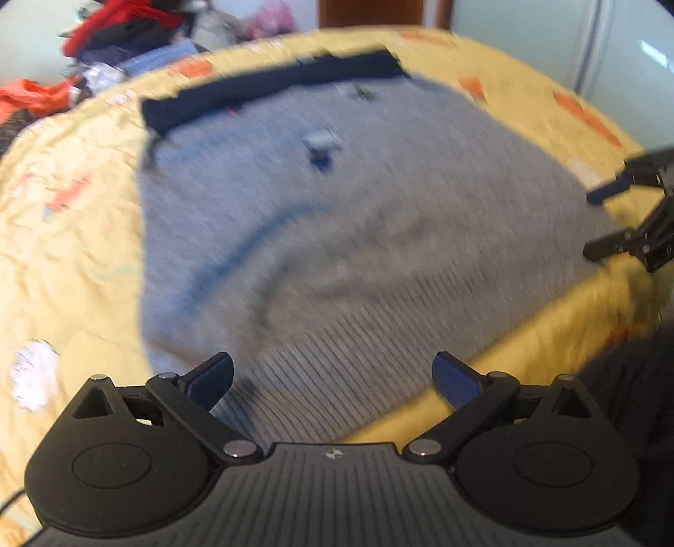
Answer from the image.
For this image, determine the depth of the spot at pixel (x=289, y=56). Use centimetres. approximately 49.8cm
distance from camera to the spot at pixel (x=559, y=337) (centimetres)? approximately 16.1cm
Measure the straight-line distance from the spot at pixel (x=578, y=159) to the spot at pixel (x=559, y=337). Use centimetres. approximately 29.9cm
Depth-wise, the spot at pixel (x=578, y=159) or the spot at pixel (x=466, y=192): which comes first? the spot at pixel (x=466, y=192)
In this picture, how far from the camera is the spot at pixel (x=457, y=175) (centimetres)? approximately 25.3cm
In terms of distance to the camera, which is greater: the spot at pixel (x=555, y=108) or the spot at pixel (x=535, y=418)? the spot at pixel (x=555, y=108)
